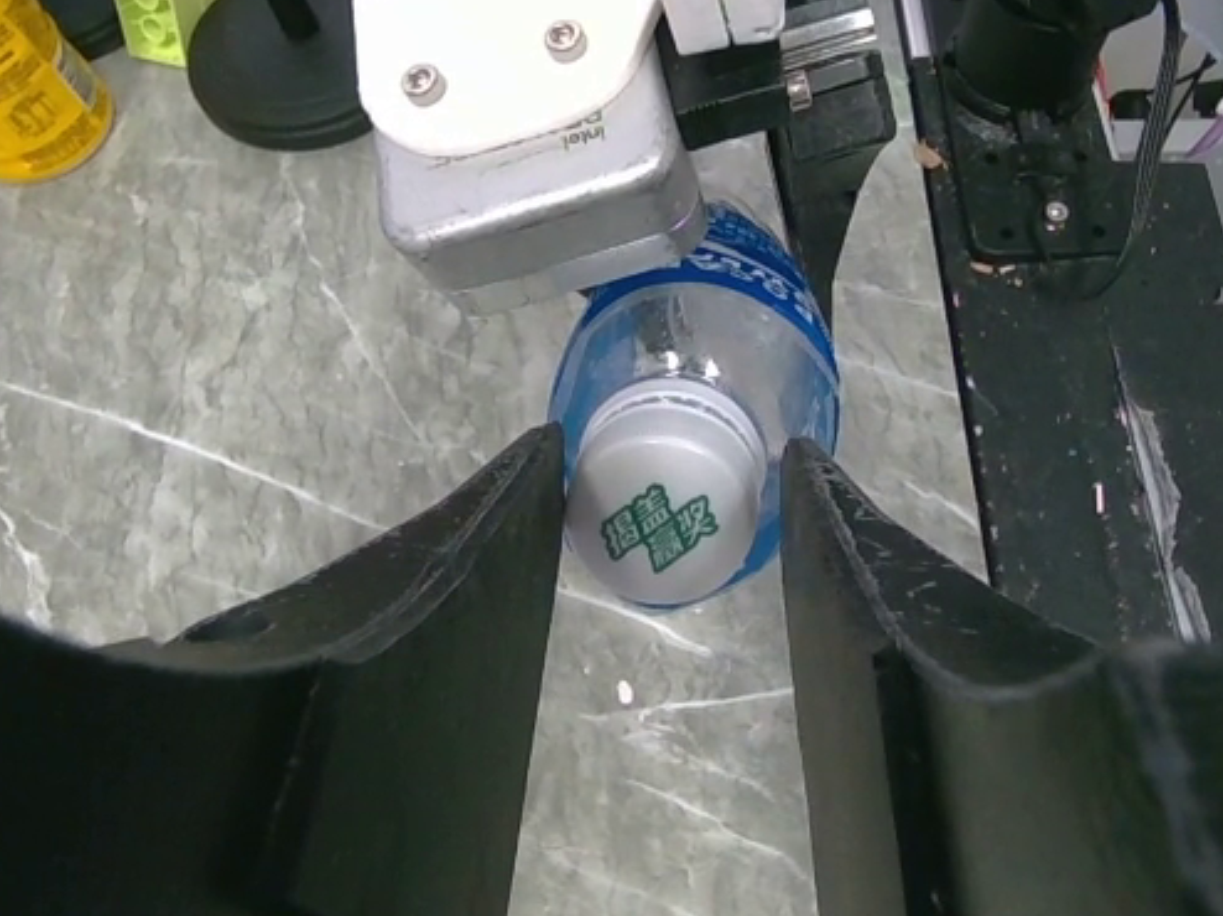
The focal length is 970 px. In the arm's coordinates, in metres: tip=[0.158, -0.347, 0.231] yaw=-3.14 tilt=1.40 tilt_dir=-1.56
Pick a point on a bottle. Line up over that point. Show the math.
Bottle: at (701, 360)
Going straight down, the gripper lands at: (673, 457)
Error right in the image ≈ 0.004 m
Error up in the image ≈ 0.018 m
Image right, in the arm's axes = (cos(yaw), sin(yaw)) = (cos(-3.14), sin(-3.14)) = (-1.000, -0.002)
Image up, in the arm's axes = (-sin(yaw), cos(yaw)) = (0.002, -1.000)
Move = error right × image right + error up × image up = 0.004 × (-1.000, -0.002) + 0.018 × (0.002, -1.000) = (-0.004, -0.018) m
New position = tip + move = (0.158, -0.347) + (-0.004, -0.018) = (0.154, -0.365) m
Length of the move = √((-0.004)² + (-0.018)²) = 0.018 m
Lined up before the move (within 0.02 m)? 0.018 < 0.02, so yes
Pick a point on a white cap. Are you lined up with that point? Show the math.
White cap: at (669, 479)
Going straight down, the gripper lands at: (673, 457)
Error right in the image ≈ 0.000 m
Error up in the image ≈ -0.005 m
Image right, in the arm's axes = (cos(yaw), sin(yaw)) = (cos(-3.14), sin(-3.14)) = (-1.000, -0.002)
Image up, in the arm's axes = (-sin(yaw), cos(yaw)) = (0.002, -1.000)
Move = error right × image right + error up × image up = 0.000 × (-1.000, -0.002) + (-0.005) × (0.002, -1.000) = (0.000, 0.005) m
New position = tip + move = (0.158, -0.347) + (0.000, 0.005) = (0.158, -0.342) m
Length of the move = √(0.000² + 0.005²) = 0.005 m
Lined up (within 0.02 m)? 0.005 < 0.02, so yes
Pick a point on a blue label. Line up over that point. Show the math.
Blue label: at (741, 261)
Going straight down, the gripper lands at: (673, 457)
Error right in the image ≈ 0.010 m
Error up in the image ≈ 0.043 m
Image right, in the arm's axes = (cos(yaw), sin(yaw)) = (cos(-3.14), sin(-3.14)) = (-1.000, -0.002)
Image up, in the arm's axes = (-sin(yaw), cos(yaw)) = (0.002, -1.000)
Move = error right × image right + error up × image up = 0.010 × (-1.000, -0.002) + 0.043 × (0.002, -1.000) = (-0.010, -0.043) m
New position = tip + move = (0.158, -0.347) + (-0.010, -0.043) = (0.148, -0.390) m
Length of the move = √((-0.010)² + (-0.043)²) = 0.044 m
Lined up before the move (within 0.02 m)? 0.044 ≥ 0.02, so no
